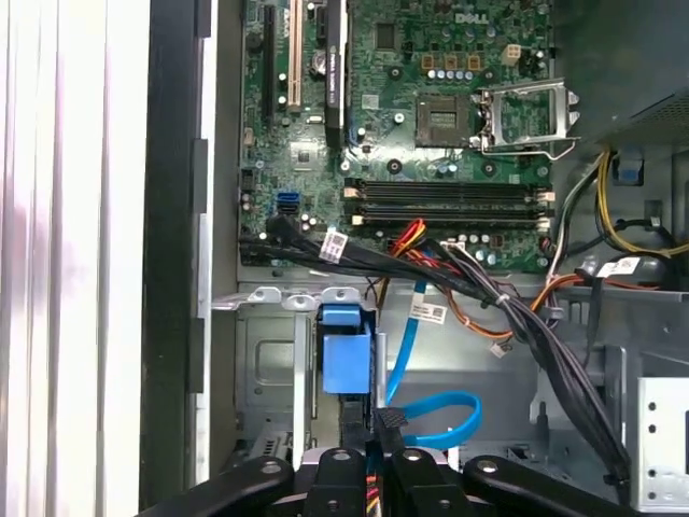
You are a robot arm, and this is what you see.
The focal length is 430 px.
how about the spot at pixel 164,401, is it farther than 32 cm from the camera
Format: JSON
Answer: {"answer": false}
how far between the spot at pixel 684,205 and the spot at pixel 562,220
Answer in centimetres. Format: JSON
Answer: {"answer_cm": 10.4}
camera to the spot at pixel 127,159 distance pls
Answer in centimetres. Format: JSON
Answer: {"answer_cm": 34.8}
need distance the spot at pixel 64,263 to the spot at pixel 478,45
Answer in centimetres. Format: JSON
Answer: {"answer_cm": 37.8}
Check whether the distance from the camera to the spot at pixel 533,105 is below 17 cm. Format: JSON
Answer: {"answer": false}
